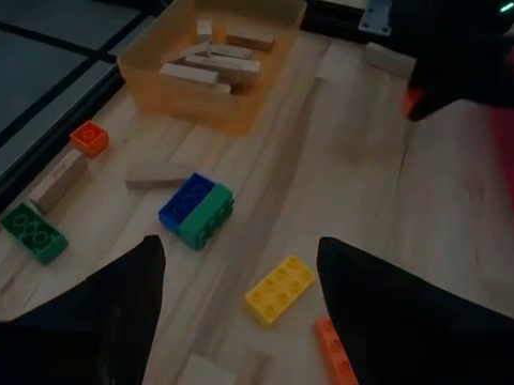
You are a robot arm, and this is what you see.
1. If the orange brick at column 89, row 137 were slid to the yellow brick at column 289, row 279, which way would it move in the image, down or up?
Down
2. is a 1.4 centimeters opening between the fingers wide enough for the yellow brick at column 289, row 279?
No
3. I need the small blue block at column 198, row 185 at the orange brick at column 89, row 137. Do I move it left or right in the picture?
Left
